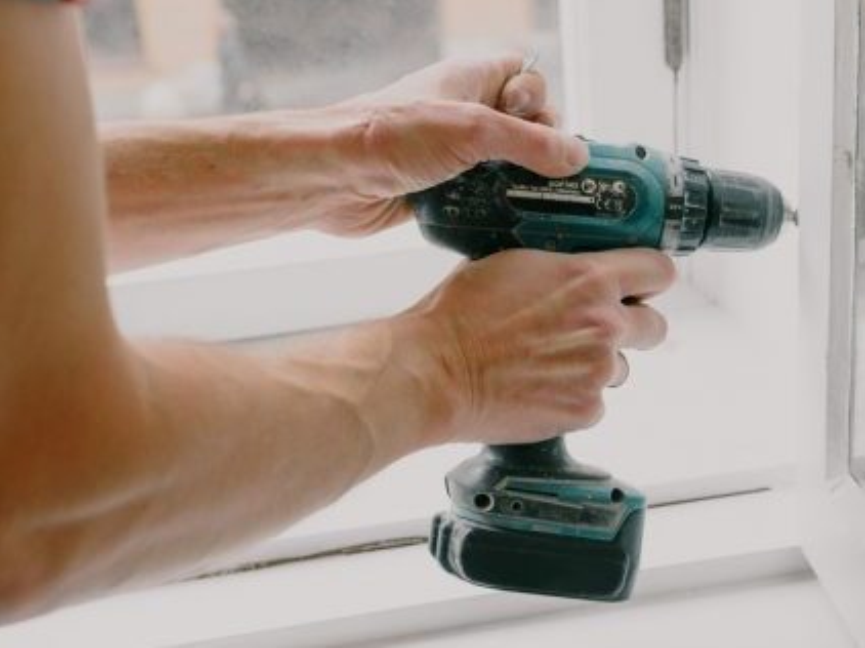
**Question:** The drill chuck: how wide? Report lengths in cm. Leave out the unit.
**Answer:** 4.0

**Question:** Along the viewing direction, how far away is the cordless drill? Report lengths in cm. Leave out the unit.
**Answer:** 89.7

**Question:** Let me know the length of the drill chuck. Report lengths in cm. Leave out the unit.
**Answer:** 6.0

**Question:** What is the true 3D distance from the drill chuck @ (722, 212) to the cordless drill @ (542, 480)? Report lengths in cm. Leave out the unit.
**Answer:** 16.5

